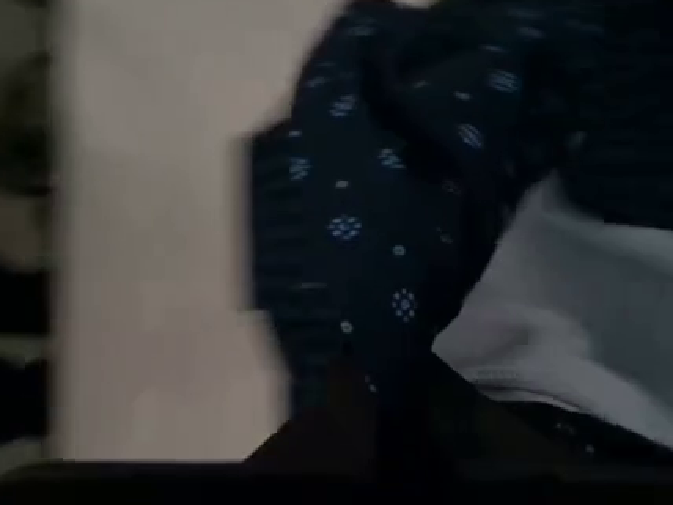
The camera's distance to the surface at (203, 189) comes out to 0.320 m.
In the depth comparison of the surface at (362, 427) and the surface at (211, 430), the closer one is the surface at (362, 427).
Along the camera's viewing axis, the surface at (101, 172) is 0.358 m out.
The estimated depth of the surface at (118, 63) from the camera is 0.369 m.
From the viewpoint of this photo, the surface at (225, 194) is 0.313 m away.
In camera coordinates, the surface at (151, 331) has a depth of 0.317 m.
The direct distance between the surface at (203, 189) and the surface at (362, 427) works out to 0.277 m.
